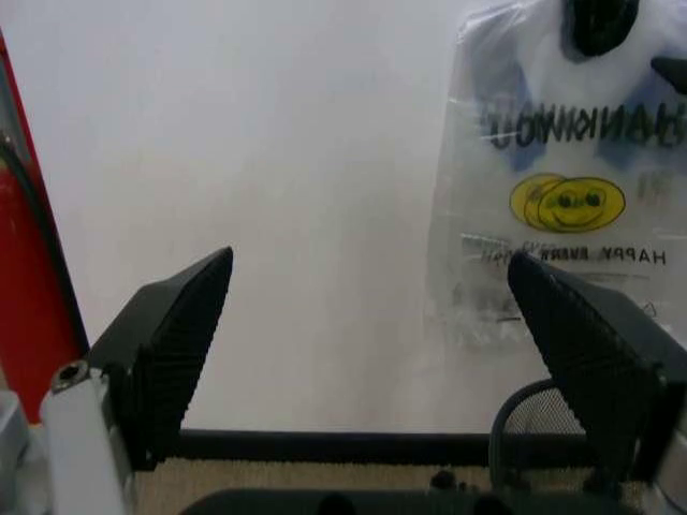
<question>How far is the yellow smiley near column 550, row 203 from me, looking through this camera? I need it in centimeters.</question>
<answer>Approx. 49.4 centimeters.</answer>
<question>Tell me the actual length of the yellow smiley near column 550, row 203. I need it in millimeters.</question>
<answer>Approx. 156 millimeters.</answer>
